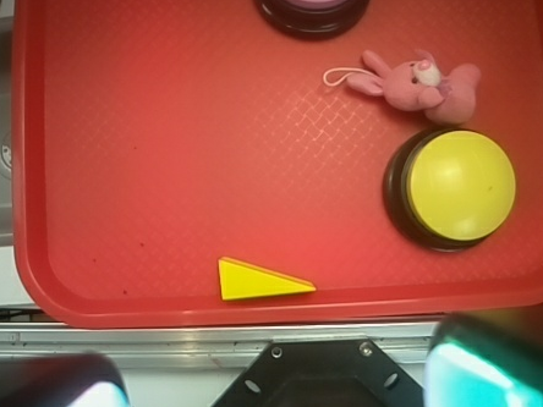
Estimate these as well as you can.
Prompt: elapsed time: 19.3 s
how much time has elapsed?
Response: 19.3 seconds

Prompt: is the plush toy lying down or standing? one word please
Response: lying

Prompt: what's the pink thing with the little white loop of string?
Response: it's a small plush toy that looks like a bunny.

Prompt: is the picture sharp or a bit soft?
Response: it's a bit soft and grainy, but the main things are still easy to make out.

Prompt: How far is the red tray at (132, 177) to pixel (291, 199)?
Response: 12.8 centimeters.

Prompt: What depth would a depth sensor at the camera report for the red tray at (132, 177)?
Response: 32.7 centimeters.

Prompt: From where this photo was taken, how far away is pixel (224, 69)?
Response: 33.6 centimeters.

